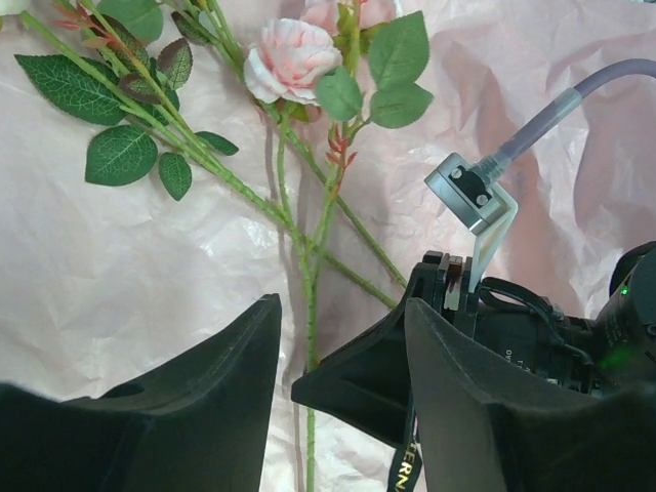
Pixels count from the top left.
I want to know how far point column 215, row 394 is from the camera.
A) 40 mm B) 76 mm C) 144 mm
B
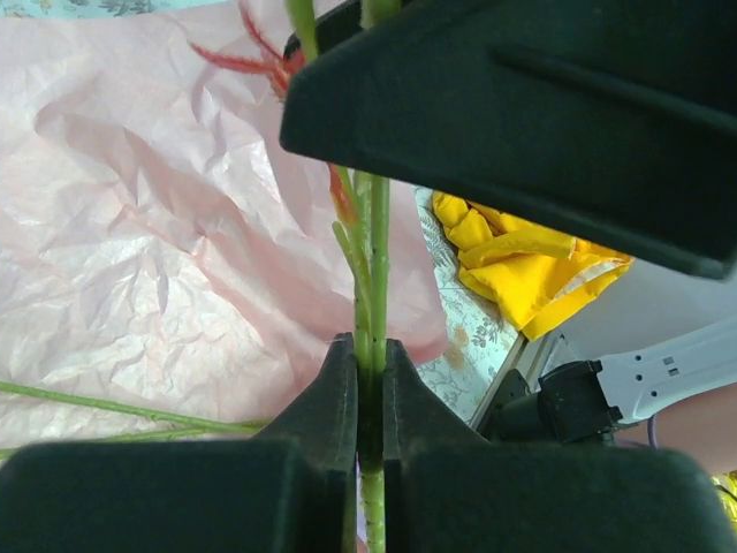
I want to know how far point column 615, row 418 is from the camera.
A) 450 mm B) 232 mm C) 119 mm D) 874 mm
A
